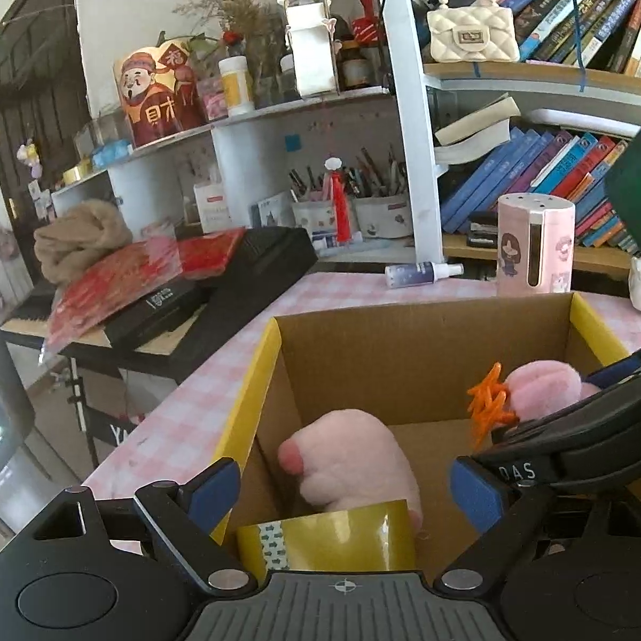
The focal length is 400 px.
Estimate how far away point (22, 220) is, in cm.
155.2
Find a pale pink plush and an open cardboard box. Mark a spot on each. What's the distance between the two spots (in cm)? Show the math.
Pale pink plush: at (351, 462), depth ≈ 23.4 cm
Open cardboard box: at (260, 383), depth ≈ 24.7 cm
Offset across the image ≈ 7.4 cm
Depth offset = 24.7 - 23.4 = 1.3 cm
Distance = sqrt(offset across the image^2 + depth offset^2) = sqrt(7.4^2 + 1.3^2) = 7.5 cm
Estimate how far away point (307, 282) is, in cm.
65.0
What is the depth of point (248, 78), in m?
0.599
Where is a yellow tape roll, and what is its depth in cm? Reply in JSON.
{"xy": [326, 538], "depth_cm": 14.5}
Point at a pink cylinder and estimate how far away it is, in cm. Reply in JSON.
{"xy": [534, 244], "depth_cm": 33.1}
